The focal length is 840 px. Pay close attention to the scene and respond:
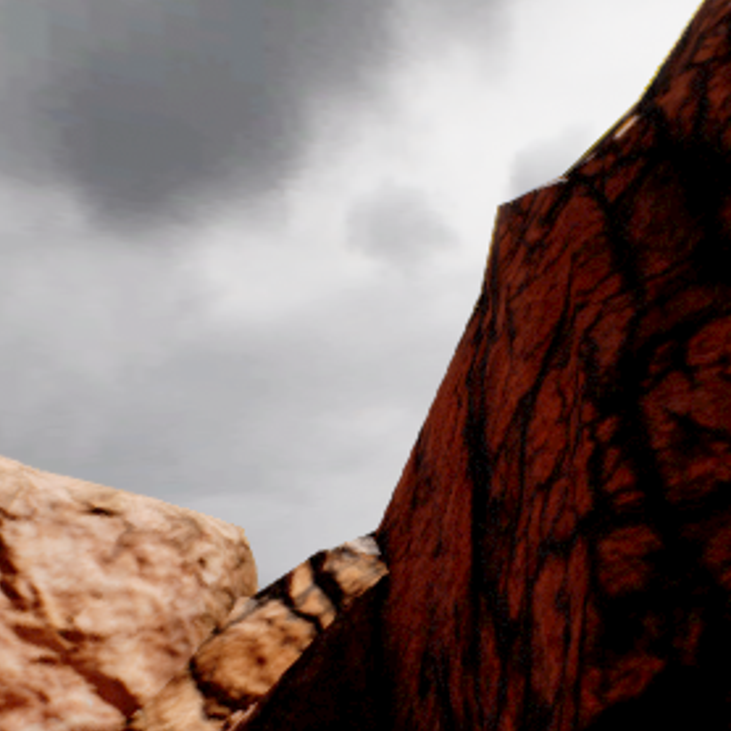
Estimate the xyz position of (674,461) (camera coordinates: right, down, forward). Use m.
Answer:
(2.24, 0.72, 5.87)

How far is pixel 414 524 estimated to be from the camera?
12.8m

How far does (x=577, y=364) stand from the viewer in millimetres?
7523

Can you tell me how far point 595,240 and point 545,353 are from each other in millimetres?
1269

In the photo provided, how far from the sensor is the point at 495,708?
7350 millimetres

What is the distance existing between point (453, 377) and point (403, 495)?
7.42 feet

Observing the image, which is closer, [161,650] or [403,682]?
[403,682]

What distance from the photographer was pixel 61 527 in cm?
4026

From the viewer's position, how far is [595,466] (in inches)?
247

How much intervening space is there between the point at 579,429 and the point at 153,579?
37.4 meters

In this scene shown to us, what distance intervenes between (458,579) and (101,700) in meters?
31.9

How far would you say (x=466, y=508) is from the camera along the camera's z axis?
10115 millimetres

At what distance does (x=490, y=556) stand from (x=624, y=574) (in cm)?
340

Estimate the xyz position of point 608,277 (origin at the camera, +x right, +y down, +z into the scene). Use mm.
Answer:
(2355, -781, 8136)

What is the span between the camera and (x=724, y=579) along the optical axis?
16.4 feet

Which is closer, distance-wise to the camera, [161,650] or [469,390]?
[469,390]

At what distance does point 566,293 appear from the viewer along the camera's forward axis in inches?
347

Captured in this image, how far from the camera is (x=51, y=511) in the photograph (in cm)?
4061

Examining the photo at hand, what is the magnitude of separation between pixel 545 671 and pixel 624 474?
170 centimetres

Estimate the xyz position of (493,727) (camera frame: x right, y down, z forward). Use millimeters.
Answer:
(1186, 3345, 7255)
